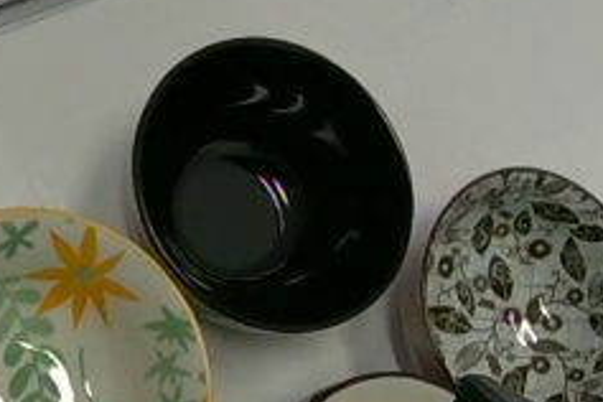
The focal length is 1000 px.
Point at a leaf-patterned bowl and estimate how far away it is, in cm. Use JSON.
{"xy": [34, 349], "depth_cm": 36.7}
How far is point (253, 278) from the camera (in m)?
0.402
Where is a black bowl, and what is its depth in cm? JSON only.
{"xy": [270, 171], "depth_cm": 41.3}
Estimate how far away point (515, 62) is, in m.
0.503
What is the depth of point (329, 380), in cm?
42.5
